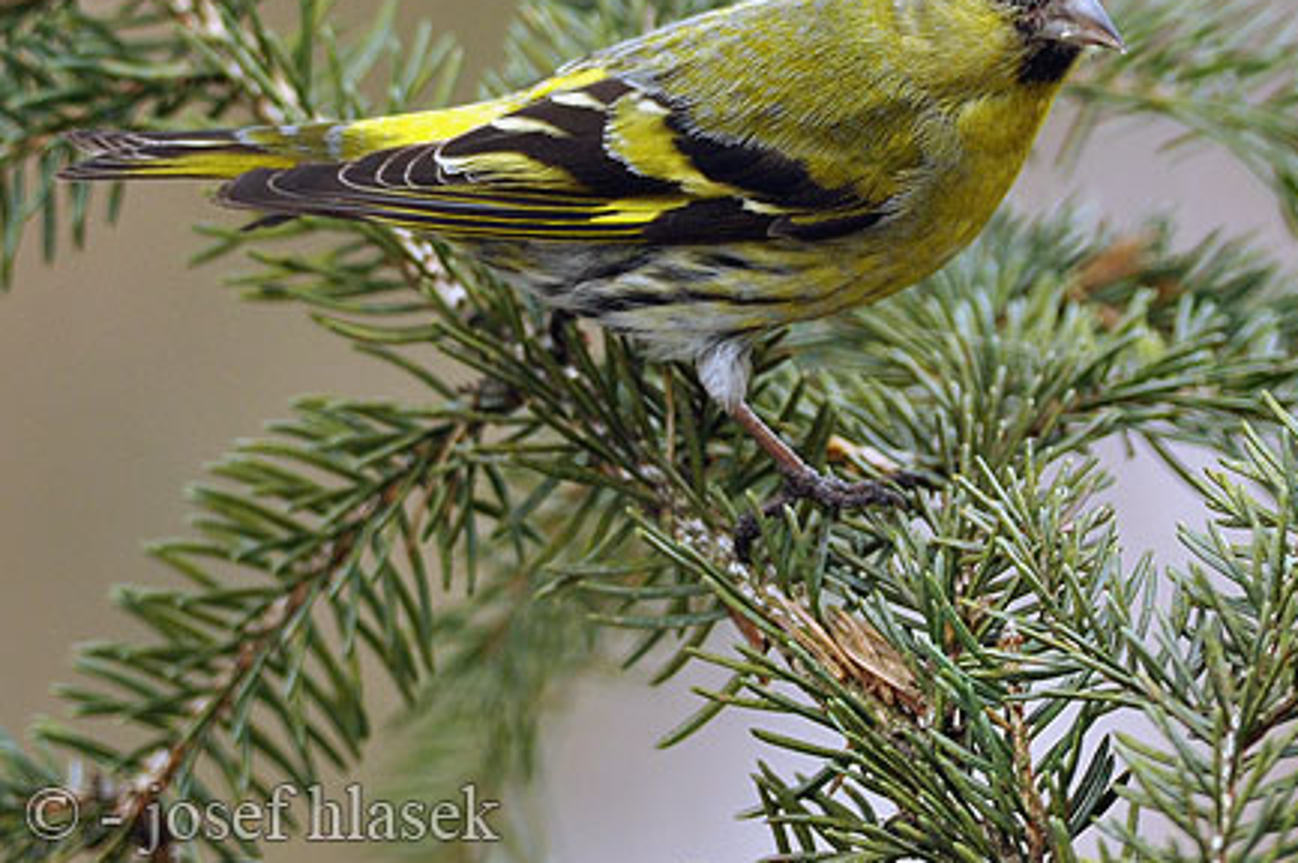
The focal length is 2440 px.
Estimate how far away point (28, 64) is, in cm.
25.0
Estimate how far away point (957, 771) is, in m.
0.185
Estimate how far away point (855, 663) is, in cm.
19.8
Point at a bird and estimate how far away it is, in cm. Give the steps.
Pixel: (717, 154)
Opposite edges: (61, 172), (1122, 46)
Apparent size = √((1122 − 61)² + (172 − 46)²) = 1068 px
Actual size ≈ 11.8 cm
Distance = focal length × actual size ÷ apparent size = 2440 × 11.8 ÷ 1068 = 27.0 cm
